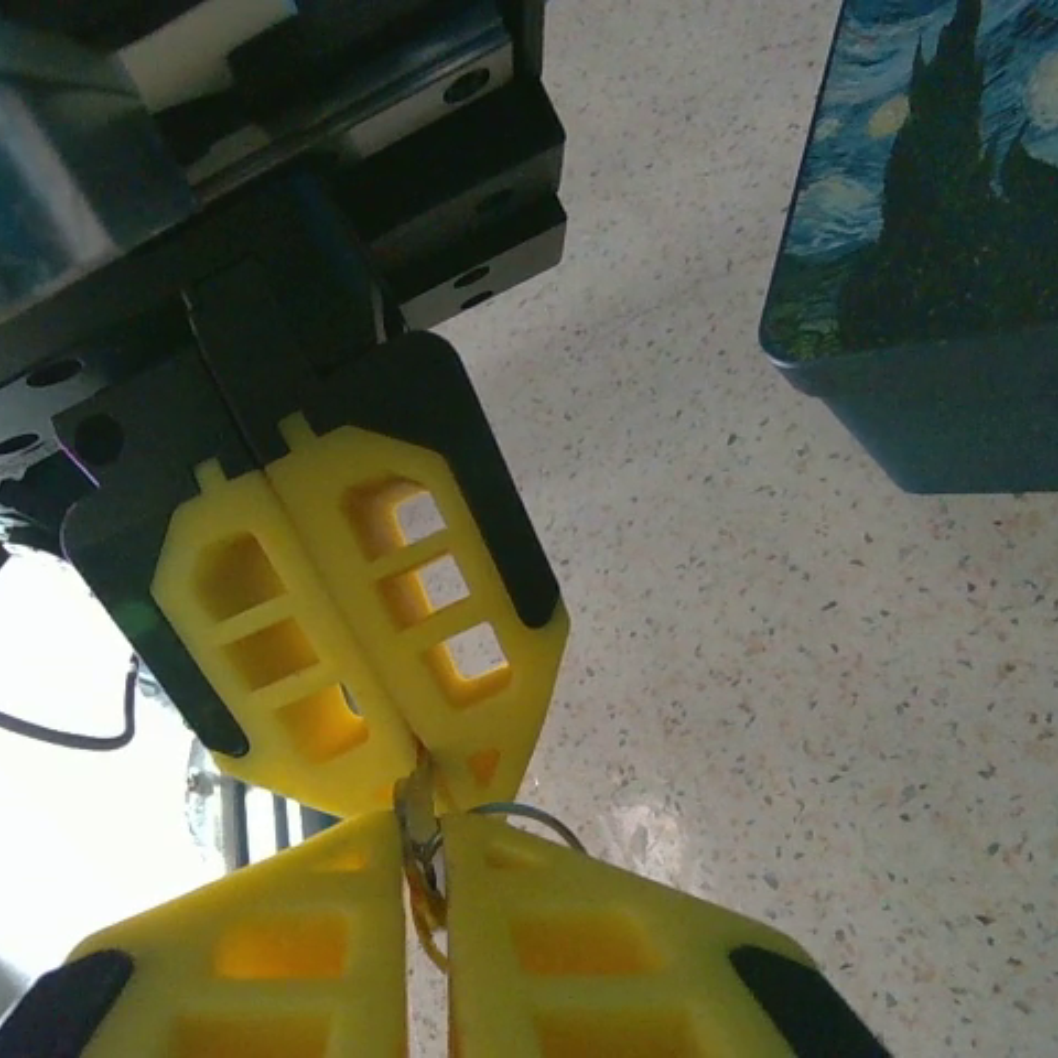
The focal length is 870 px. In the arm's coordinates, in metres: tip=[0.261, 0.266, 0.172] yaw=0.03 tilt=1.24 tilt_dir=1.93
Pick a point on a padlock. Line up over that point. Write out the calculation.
Padlock: at (422, 865)
Going straight down, the gripper lands at: (941, 1016)
Error right in the image ≈ 0.005 m, after correcting for the viewing angle (in raw pixels, the point is left of the landing spot)
Error up in the image ≈ -0.002 m
Image right, in the arm's axes = (cos(yaw), sin(yaw)) = (cos(0.03), sin(0.03)) = (1.000, 0.030)
Image up, in the arm's axes = (-sin(yaw), cos(yaw)) = (-0.030, 1.000)
Move = error right × image right + error up × image up = 0.005 × (1.000, 0.030) + (-0.002) × (-0.030, 1.000) = (0.005, -0.002) m
Goal = tip + move = (0.261, 0.266) + (0.005, -0.002) = (0.266, 0.264) m
Distance to move = √(0.005² + (-0.002)²) = 0.005 m
Lined up before the move (within 0.02 m)? 0.005 < 0.02, so yes
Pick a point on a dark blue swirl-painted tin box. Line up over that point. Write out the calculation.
Dark blue swirl-painted tin box: at (962, 243)
Going straight down, the gripper lands at: (941, 1016)
Error right in the image ≈ 0.075 m
Error up in the image ≈ 0.127 m
Image right, in the arm's axes = (cos(yaw), sin(yaw)) = (cos(0.03), sin(0.03)) = (1.000, 0.030)
Image up, in the arm's axes = (-sin(yaw), cos(yaw)) = (-0.030, 1.000)
Move = error right × image right + error up × image up = 0.075 × (1.000, 0.030) + 0.127 × (-0.030, 1.000) = (0.071, 0.129) m
Goal = tip + move = (0.261, 0.266) + (0.071, 0.129) = (0.332, 0.395) m
Distance to move = √(0.071² + 0.129²) = 0.147 m
Lined up before the move (within 0.02 m)? 0.147 ≥ 0.02, so no
